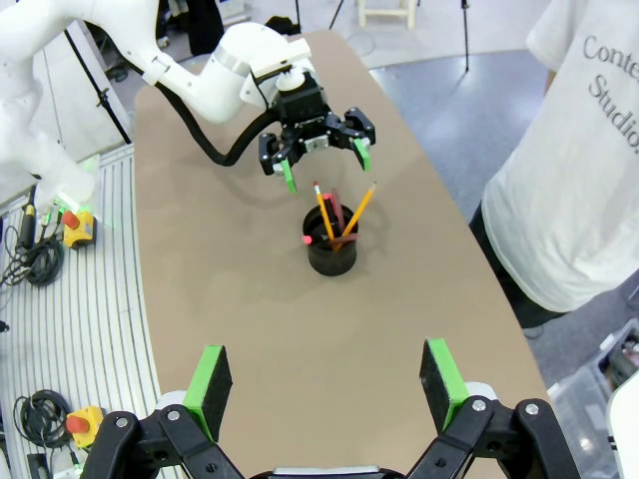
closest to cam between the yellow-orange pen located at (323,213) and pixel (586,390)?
yellow-orange pen located at (323,213)

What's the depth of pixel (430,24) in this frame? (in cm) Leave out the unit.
243.7

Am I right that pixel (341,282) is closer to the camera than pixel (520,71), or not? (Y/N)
Y

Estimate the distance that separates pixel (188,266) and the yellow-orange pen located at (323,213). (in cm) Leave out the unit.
27.6

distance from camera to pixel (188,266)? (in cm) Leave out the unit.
63.0

